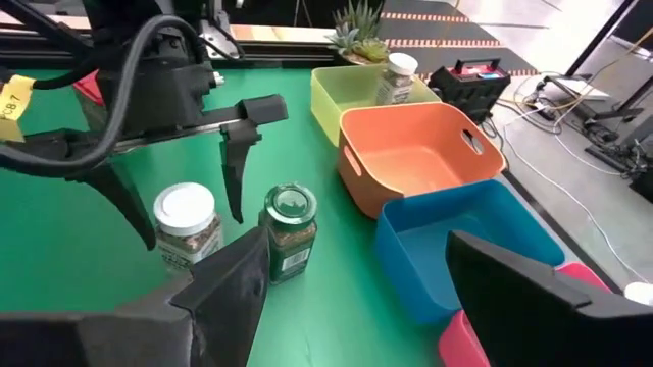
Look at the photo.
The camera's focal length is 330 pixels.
Give me the depth of the jar seen at <189, 221>. (Unit: centimeters) Round it. Don't use digits.
twenty-five centimetres
Give me the depth of the spot at <309, 104>. (Unit: centimeters) Round it. Don't use digits.
fifty-seven centimetres
Give me the depth of the spot at <591, 180>. (Unit: centimeters) Round it. Don't use digits.
two hundred four centimetres
